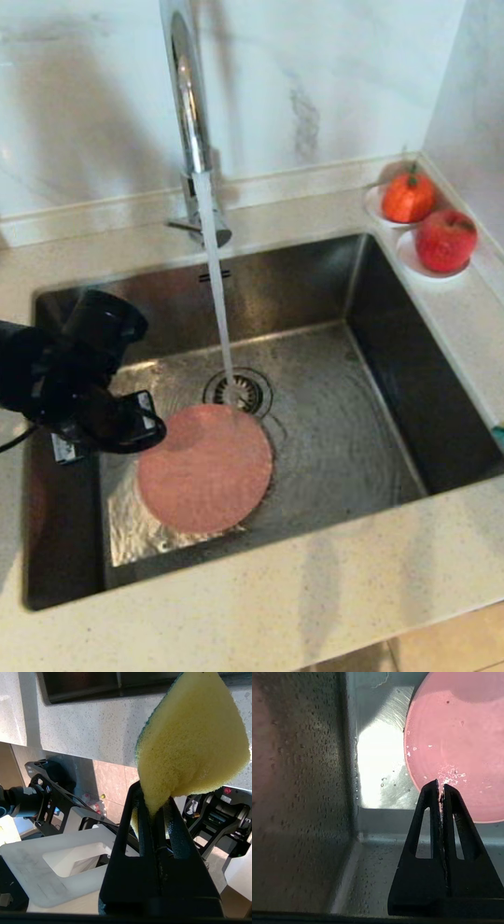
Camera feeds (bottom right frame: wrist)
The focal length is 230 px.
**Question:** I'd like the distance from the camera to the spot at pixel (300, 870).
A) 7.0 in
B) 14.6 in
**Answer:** A

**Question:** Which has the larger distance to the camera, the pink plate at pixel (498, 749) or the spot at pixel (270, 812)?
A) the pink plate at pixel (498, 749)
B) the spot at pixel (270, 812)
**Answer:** A

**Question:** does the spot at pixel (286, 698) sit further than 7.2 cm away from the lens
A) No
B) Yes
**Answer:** B

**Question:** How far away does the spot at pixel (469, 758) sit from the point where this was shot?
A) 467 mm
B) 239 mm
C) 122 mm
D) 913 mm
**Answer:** B

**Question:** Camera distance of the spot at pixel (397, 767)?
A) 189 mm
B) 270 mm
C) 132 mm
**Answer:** B

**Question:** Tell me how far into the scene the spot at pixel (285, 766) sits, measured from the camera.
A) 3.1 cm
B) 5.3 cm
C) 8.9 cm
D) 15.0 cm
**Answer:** D

